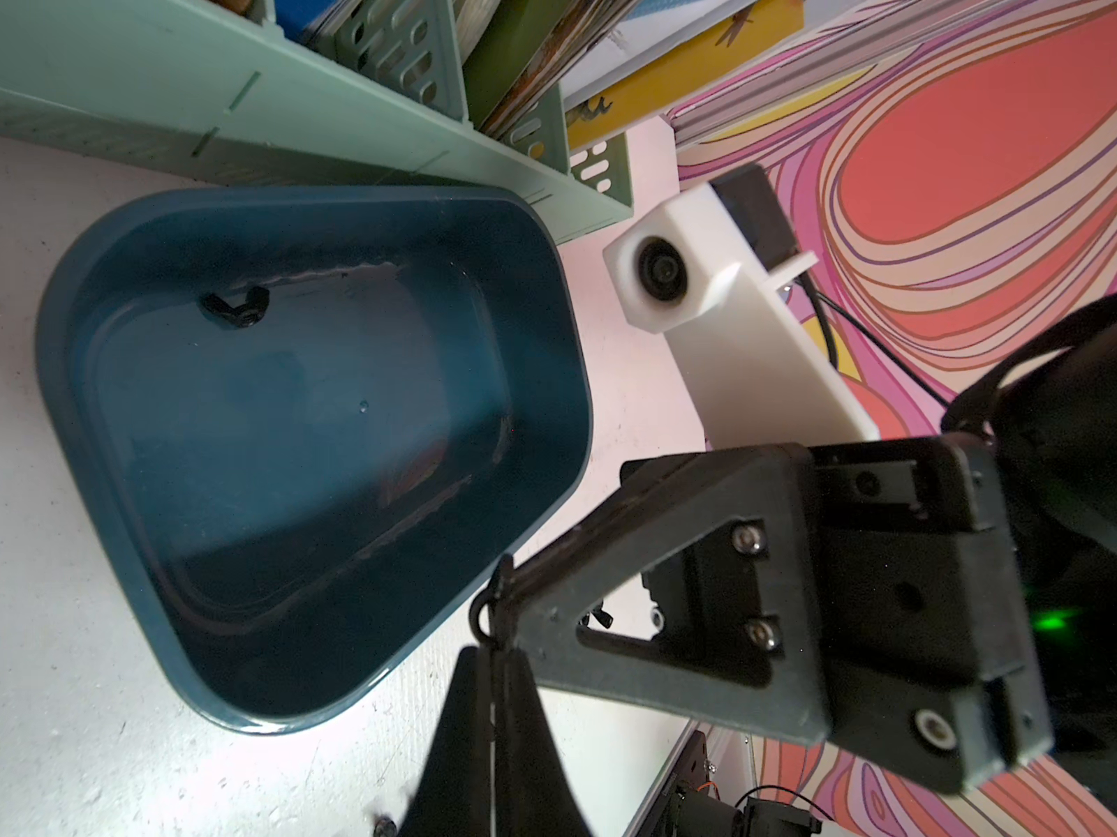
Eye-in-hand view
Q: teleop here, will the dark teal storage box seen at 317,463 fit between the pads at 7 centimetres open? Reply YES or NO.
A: NO
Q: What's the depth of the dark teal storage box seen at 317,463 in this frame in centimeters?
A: roughly 22.2 centimetres
